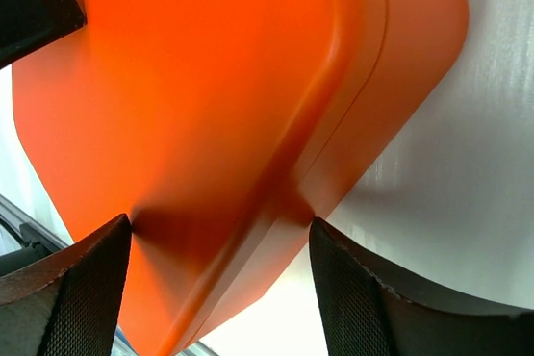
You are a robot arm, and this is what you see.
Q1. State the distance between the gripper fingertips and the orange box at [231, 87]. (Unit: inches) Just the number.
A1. 2.8

